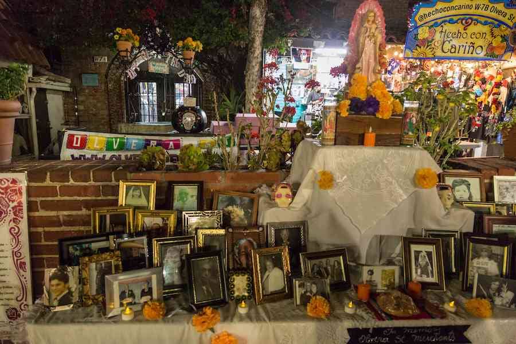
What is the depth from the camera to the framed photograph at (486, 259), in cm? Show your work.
Edge pixels: (471, 235), (471, 290)
Actual span across the view ≈ 30.1 cm
Span in the image = 290 - 235 = 55 px
Focal length ≈ 320 px
Distance from the camera = focal length · actual span / span in the image = 320 · 30.1 / 55 = 175.1 cm
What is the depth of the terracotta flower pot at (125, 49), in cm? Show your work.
Edge pixels: (124, 40), (124, 57)
Actual span across the view ≈ 26.1 cm
Span in the image = 57 - 40 = 17 px
Distance from the camera = focal length · actual span / span in the image = 320 · 26.1 / 17 = 491.3 cm
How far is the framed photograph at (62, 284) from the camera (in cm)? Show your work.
Edge pixels: (59, 266), (59, 307)
Actual span across the view ≈ 20.4 cm
Span in the image = 307 - 266 = 41 px
Distance from the camera = focal length · actual span / span in the image = 320 · 20.4 / 41 = 159.2 cm
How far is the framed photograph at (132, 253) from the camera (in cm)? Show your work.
Edge pixels: (132, 237), (132, 270)
Actual span across the view ≈ 18.5 cm
Span in the image = 270 - 237 = 33 px
Distance from the camera = focal length · actual span / span in the image = 320 · 18.5 / 33 = 179.4 cm
